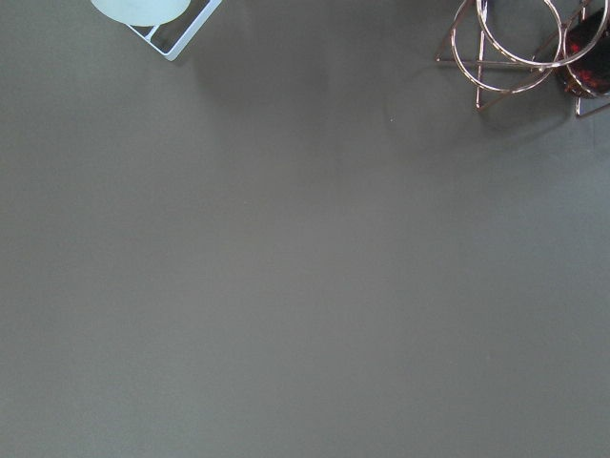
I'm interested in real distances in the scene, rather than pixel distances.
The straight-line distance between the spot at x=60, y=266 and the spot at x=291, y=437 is 27 cm.
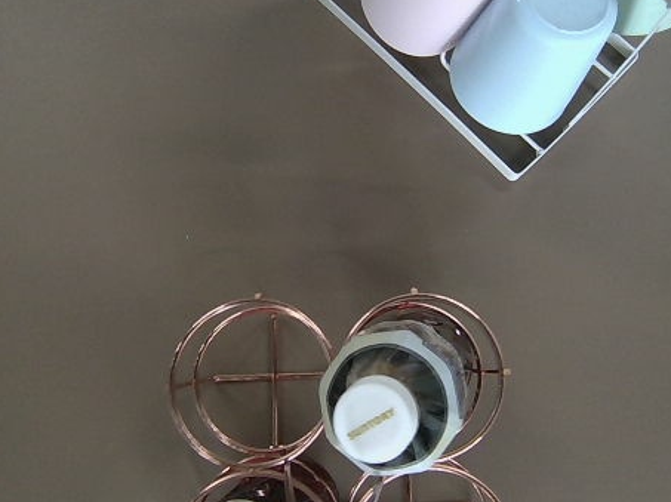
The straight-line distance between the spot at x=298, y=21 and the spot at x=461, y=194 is 18 cm.
